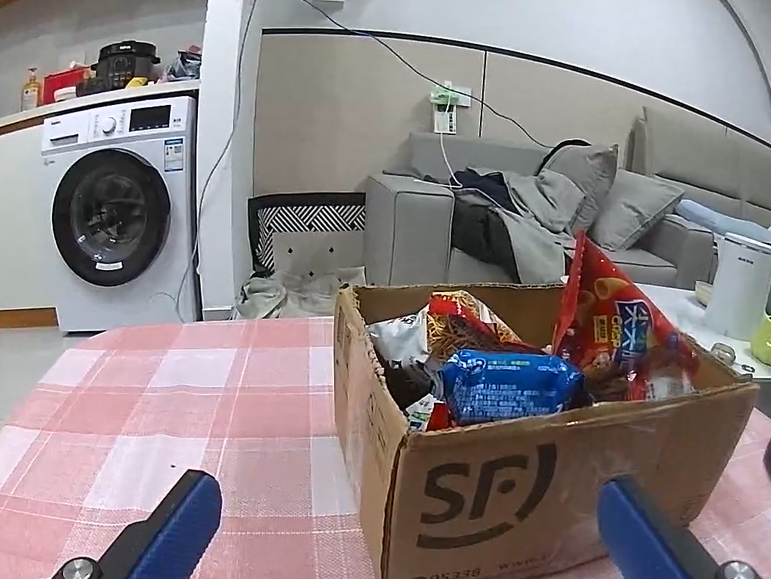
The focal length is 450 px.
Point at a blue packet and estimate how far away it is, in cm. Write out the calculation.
Location: (511, 387)
Edge pixels: (442, 390), (581, 372)
Size in pixels = √((581 - 442)² + (390 - 372)²) = 140 px
Physical size ≈ 6.8 cm
Distance from the camera = focal length × physical size / size in pixels = 450 × 6.8 / 140 = 21.9 cm
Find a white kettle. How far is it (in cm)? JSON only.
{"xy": [744, 294], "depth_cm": 94.1}
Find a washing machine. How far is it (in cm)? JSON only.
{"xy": [116, 214], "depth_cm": 160.1}
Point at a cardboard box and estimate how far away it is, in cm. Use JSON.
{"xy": [537, 493], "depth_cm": 20.5}
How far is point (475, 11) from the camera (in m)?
1.90
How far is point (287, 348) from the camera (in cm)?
53.0
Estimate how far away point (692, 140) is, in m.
2.24
